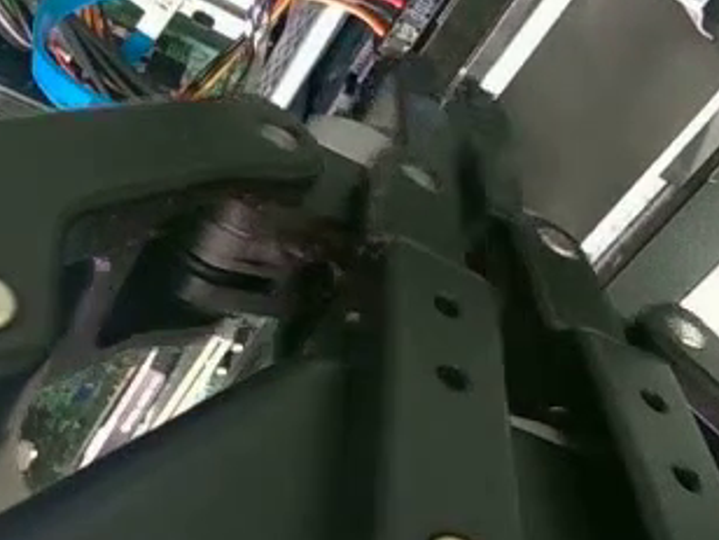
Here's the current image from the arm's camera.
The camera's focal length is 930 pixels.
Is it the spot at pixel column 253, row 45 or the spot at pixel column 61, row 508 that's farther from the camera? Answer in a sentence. Between the spot at pixel column 61, row 508 and the spot at pixel column 253, row 45, the one that lies farther from the camera is the spot at pixel column 253, row 45.
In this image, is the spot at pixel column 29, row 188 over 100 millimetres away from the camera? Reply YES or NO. NO
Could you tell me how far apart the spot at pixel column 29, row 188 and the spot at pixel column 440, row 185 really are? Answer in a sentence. The estimated distance from the spot at pixel column 440, row 185 to the spot at pixel column 29, row 188 is 55 millimetres.
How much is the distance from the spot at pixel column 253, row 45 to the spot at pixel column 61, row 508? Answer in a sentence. The Euclidean distance from the spot at pixel column 253, row 45 to the spot at pixel column 61, row 508 measures 242 millimetres.
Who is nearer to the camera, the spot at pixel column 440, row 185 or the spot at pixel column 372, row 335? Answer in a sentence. Between the spot at pixel column 372, row 335 and the spot at pixel column 440, row 185, the nearer to the camera turns out to be the spot at pixel column 372, row 335.
